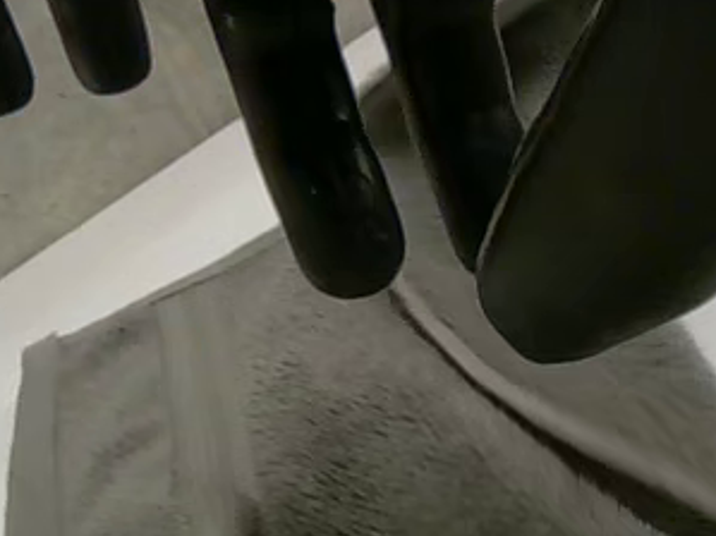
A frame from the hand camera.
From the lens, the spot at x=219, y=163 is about 71.4 centimeters away.
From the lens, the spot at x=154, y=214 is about 68.2 centimeters away.
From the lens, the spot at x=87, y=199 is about 74.5 centimeters away.
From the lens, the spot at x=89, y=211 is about 74.6 centimeters away.
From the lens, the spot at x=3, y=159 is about 71.2 centimeters away.
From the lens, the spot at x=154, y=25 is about 75.1 centimeters away.
